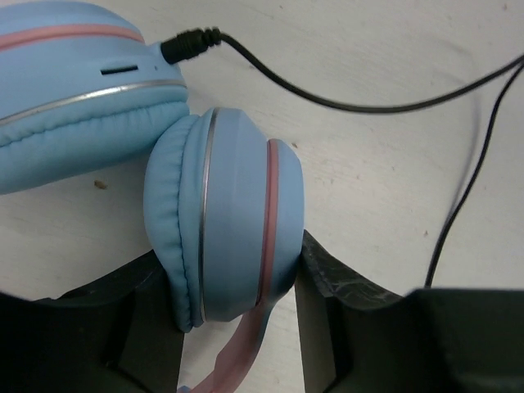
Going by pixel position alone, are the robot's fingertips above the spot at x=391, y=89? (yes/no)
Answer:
No.
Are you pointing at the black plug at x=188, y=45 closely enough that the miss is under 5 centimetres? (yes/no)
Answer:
no
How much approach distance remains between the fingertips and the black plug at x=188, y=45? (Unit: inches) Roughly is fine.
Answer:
Looks like 1 inch.
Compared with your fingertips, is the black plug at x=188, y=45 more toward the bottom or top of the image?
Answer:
The black plug at x=188, y=45 is closer to the top edge than the fingertips.
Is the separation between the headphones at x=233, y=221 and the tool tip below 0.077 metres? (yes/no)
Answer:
yes
